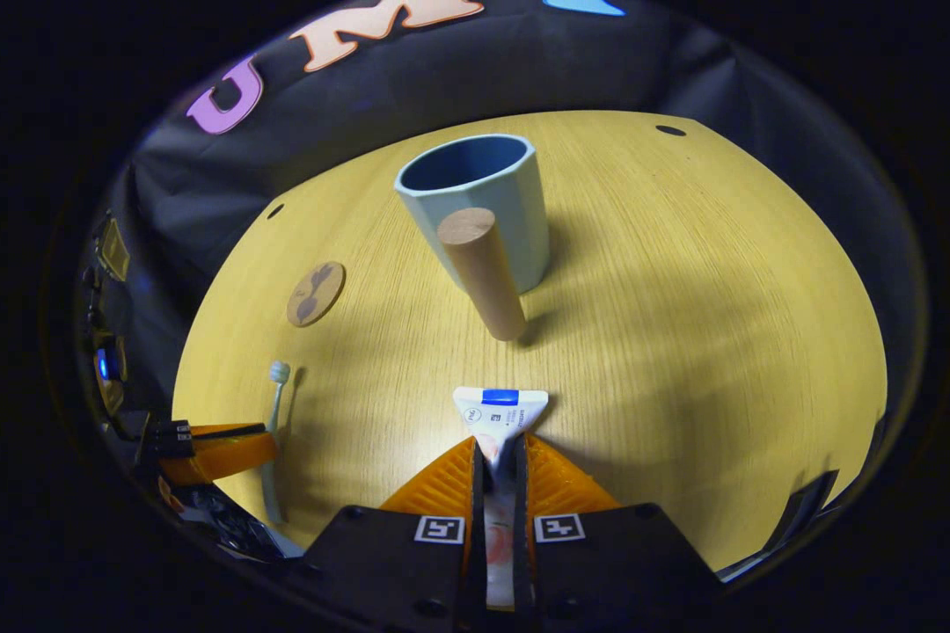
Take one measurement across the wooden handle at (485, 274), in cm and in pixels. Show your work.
Actual span ≈ 1.8 cm
Edges: (462, 282), (508, 268)
Apparent span = √((508 - 462)² + (282 - 268)²) = 48 px
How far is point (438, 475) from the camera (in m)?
0.099
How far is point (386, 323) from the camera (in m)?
0.198
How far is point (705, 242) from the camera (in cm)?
17.5
